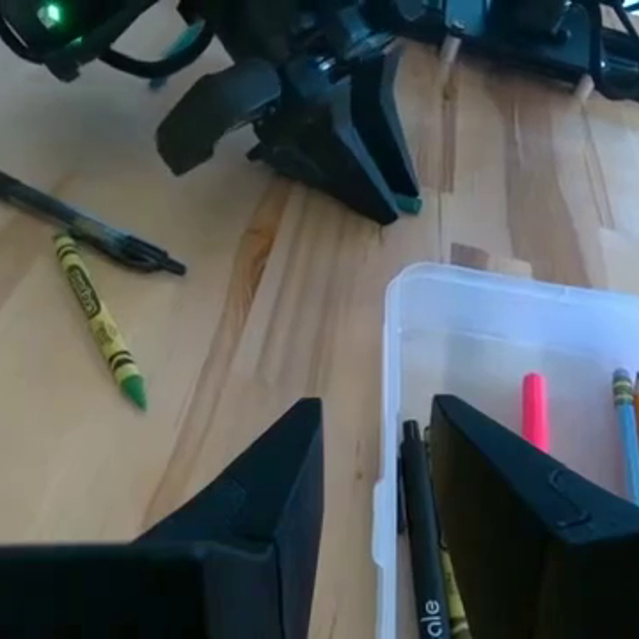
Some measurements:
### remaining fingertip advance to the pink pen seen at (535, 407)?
About 11.1 centimeters along the axis.

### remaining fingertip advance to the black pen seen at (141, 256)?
About 14.5 centimeters along the axis.

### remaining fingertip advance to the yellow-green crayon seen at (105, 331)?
About 10.8 centimeters along the axis.

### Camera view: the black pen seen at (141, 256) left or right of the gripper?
Left, that's it.

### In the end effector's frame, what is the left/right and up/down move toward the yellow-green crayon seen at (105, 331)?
Move 9.1 centimeters to the left and 2.4 centimeters down.

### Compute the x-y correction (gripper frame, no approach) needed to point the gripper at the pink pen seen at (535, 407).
The sideways and vertical offset from the gripper's axis to the pink pen seen at (535, 407) is 7.7 centimeters to the right and 5.8 centimeters down.

